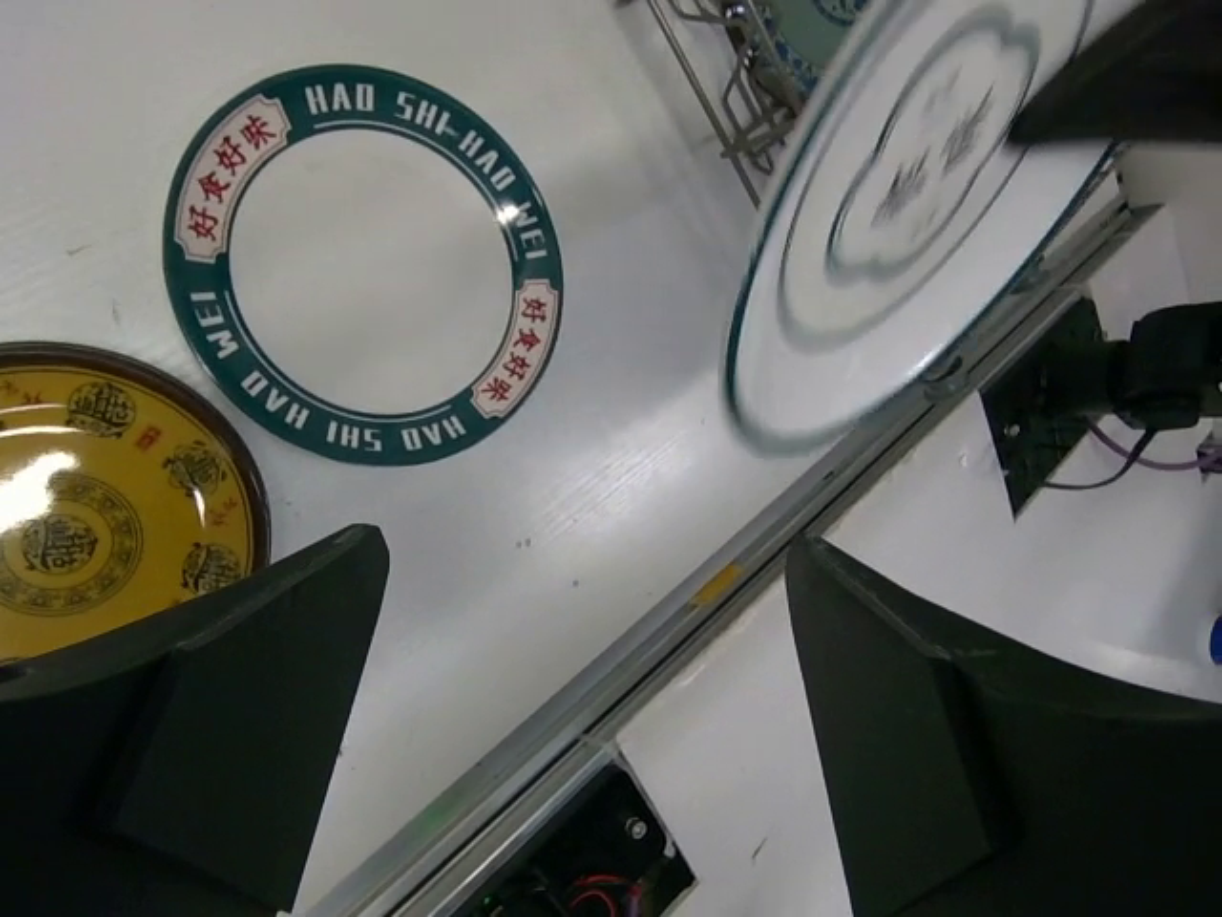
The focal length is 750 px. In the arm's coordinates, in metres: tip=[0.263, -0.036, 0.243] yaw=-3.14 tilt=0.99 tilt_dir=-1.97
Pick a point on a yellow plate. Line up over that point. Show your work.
Yellow plate: pixel (134, 507)
Going straight down, the gripper lands at: (339, 497)
Gap right in the picture ~ -0.081 m
Gap up in the picture ~ -0.002 m
Picture right, in the arm's axes = (cos(yaw), sin(yaw)) = (cos(-3.14), sin(-3.14)) = (-1.000, -0.002)
Picture up, in the arm's axes = (-sin(yaw), cos(yaw)) = (0.002, -1.000)
Move = gap right * picture right + gap up * picture up = -0.081 * (-1.000, -0.002) + (-0.002) * (0.002, -1.000) = (0.081, 0.002) m
Goal = tip + move = (0.263, -0.036) + (0.081, 0.002) = (0.344, -0.034) m
Distance to move = sqrt(0.081**2 + 0.002**2) = 0.081 m
Lined up before the move (within 0.02 m)? 0.081 >= 0.02, so no
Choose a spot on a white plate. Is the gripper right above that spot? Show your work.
White plate: pixel (905, 214)
Going straight down, the gripper lands at: (339, 497)
Gap right in the picture ~ 0.105 m
Gap up in the picture ~ 0.087 m
Picture right, in the arm's axes = (cos(yaw), sin(yaw)) = (cos(-3.14), sin(-3.14)) = (-1.000, -0.002)
Picture up, in the arm's axes = (-sin(yaw), cos(yaw)) = (0.002, -1.000)
Move = gap right * picture right + gap up * picture up = 0.105 * (-1.000, -0.002) + 0.087 * (0.002, -1.000) = (-0.105, -0.087) m
Goal = tip + move = (0.263, -0.036) + (-0.105, -0.087) = (0.158, -0.123) m
Distance to move = sqrt((-0.105)**2 + (-0.087)**2) = 0.136 m
Lined up (within 0.02 m)? 0.136 >= 0.02, so no
